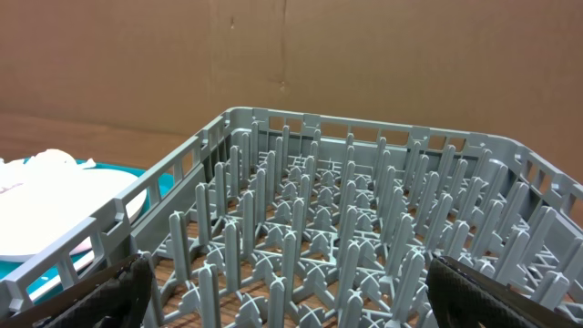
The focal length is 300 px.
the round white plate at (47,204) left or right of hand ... left
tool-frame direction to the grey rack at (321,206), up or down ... down
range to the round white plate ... 0.388 m
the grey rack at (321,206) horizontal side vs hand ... right
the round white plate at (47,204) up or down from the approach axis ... down
